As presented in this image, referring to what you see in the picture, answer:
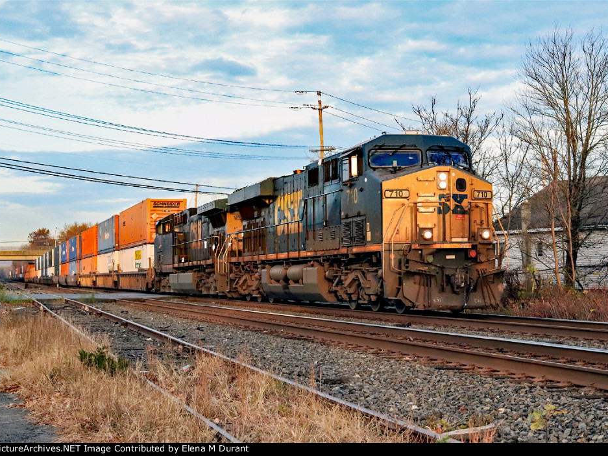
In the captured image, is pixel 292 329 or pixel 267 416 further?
pixel 292 329

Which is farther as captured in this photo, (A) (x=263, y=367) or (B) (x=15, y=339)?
(B) (x=15, y=339)

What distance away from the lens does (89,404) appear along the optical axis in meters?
5.62

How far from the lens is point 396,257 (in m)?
12.6

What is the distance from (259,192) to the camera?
62.3 ft

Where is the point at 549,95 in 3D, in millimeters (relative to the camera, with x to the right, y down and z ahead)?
(8759, -4751, 22349)

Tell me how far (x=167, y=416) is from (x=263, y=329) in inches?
279

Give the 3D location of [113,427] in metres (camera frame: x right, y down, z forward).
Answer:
(-1.50, 1.58, 5.00)

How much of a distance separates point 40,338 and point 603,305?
10.8 metres

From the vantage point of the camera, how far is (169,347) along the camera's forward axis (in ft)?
32.3

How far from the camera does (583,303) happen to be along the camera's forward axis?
44.4 ft

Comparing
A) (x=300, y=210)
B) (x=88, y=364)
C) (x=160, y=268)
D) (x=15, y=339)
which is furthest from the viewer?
(x=160, y=268)

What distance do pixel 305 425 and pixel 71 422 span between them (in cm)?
204

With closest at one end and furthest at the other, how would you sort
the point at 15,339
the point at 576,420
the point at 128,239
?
the point at 576,420 < the point at 15,339 < the point at 128,239

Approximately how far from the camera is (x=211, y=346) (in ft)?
32.5

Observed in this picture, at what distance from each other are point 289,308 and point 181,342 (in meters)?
7.08

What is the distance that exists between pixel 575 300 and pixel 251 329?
751 cm

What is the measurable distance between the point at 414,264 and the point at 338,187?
315cm

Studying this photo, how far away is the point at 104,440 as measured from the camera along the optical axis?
4603 millimetres

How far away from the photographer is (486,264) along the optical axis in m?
12.9

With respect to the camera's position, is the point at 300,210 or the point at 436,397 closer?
the point at 436,397

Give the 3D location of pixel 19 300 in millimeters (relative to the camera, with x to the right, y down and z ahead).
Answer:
(-11426, 2896, 25459)

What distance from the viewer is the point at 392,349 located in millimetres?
8757
